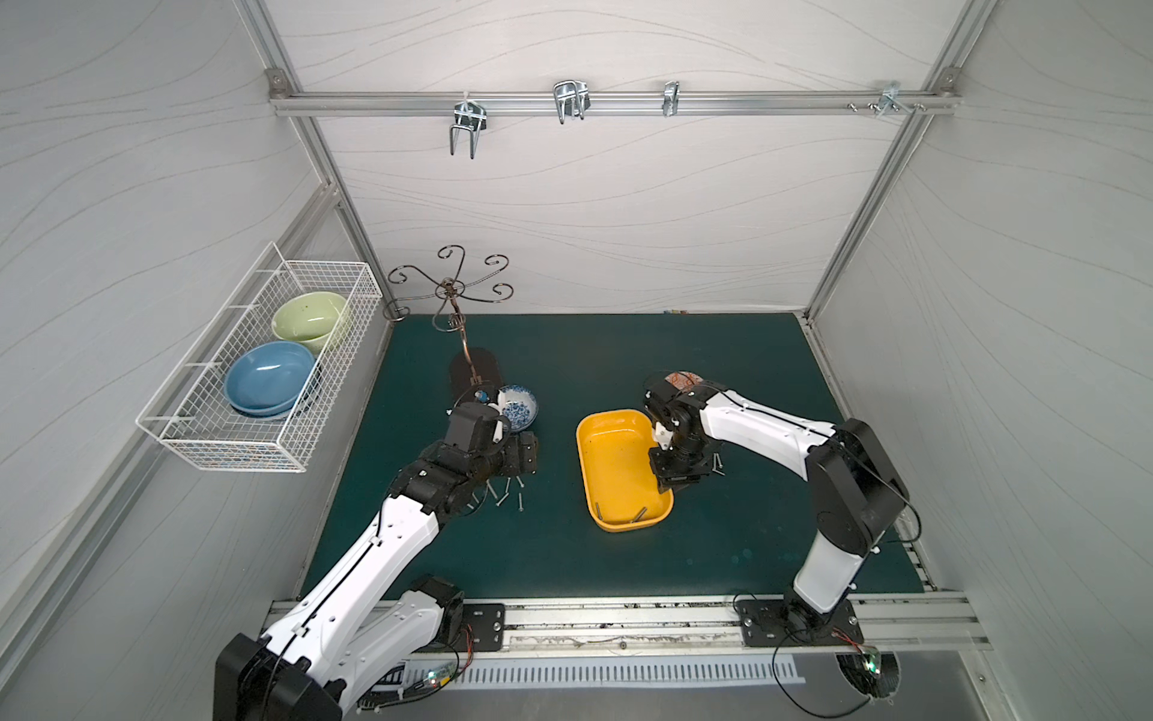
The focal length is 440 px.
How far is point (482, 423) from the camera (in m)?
0.61
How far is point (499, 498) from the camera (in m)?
0.90
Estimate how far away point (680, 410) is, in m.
0.68
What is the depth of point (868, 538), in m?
0.47
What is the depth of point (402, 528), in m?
0.50
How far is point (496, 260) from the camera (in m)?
0.87
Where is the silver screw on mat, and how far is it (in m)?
(507, 491), 0.906 m
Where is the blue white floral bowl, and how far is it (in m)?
(520, 406), 1.027 m
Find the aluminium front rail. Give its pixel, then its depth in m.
(596, 625), 0.767 m
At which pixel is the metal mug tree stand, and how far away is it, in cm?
(452, 290), 84.0 cm
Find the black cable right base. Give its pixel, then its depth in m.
(740, 593), 0.779 m
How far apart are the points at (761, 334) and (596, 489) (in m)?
0.64
